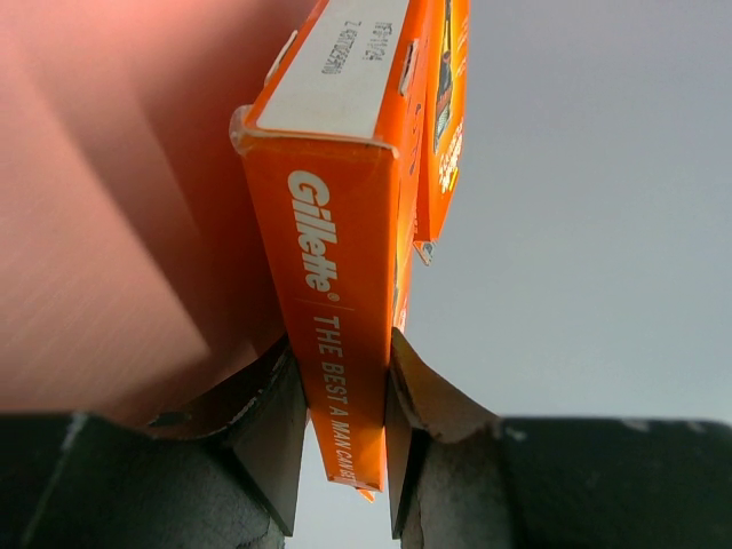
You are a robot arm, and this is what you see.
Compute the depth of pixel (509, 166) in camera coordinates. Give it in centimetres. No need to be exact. 51cm
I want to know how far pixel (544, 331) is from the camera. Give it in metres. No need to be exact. 0.67m
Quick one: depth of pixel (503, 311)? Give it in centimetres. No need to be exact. 67cm
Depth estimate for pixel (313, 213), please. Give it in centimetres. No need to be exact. 7cm
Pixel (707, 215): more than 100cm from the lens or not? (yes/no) no
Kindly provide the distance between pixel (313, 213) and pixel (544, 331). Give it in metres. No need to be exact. 0.66m
